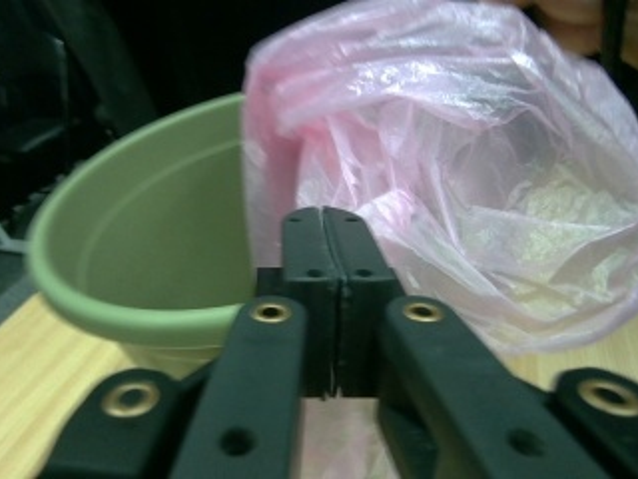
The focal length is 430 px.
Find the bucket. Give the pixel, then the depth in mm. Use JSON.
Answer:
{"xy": [132, 260], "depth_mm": 262}

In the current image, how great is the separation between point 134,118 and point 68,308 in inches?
58.74

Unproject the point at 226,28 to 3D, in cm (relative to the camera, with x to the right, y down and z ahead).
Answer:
(-26.7, -60.4, 122.1)

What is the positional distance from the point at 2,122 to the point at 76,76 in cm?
49.3

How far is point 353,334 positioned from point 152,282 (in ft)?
0.724

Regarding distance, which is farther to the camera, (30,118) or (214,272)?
(30,118)

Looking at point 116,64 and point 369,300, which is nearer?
point 369,300

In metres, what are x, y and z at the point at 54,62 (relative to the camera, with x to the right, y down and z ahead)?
(-1.121, -0.750, 1.743)

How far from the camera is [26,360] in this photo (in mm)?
398

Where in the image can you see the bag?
[481, 170]

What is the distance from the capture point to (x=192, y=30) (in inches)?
49.98

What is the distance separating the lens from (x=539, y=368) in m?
0.320

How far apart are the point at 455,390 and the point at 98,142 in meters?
2.241

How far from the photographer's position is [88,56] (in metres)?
1.321

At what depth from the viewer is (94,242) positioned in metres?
0.233

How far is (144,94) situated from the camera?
144.0 centimetres

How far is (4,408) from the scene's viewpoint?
356mm

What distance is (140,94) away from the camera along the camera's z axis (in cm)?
143.3

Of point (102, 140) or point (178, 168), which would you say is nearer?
point (178, 168)
